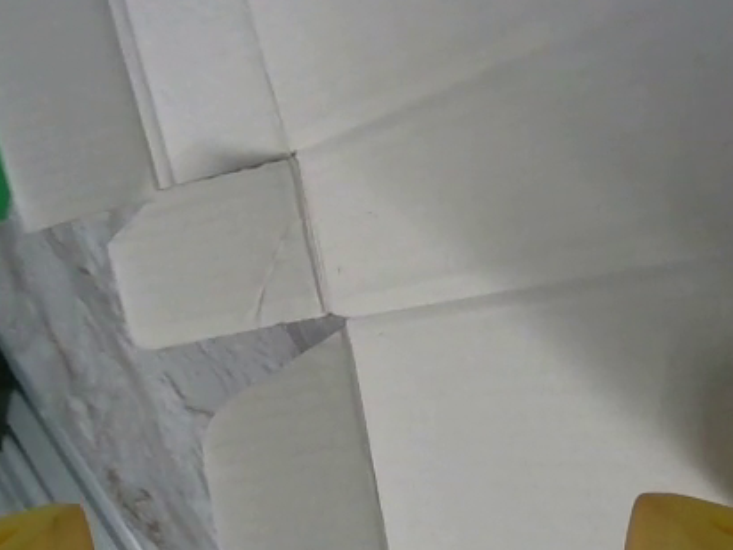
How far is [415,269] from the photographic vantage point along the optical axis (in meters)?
0.142

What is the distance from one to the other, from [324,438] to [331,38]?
0.303 ft

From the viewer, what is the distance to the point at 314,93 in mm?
151

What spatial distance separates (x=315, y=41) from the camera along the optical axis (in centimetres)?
14.8

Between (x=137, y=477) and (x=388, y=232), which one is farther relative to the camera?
(x=137, y=477)

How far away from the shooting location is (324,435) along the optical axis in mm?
168

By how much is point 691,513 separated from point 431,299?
0.067m

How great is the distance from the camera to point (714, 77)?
100 mm

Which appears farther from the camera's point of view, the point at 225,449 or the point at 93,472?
the point at 93,472

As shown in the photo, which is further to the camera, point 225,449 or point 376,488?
point 225,449

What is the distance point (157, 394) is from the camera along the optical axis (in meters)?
0.217

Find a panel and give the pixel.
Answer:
(582, 198)

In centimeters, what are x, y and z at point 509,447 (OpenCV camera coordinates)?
(2.7, 3.3, 13.4)

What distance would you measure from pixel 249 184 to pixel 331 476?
7.4cm

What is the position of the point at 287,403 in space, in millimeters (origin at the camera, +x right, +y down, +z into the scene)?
(-20, 32, 175)

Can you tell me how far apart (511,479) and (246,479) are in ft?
0.283

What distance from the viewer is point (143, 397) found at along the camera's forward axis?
0.732 feet

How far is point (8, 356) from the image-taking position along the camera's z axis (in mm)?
294
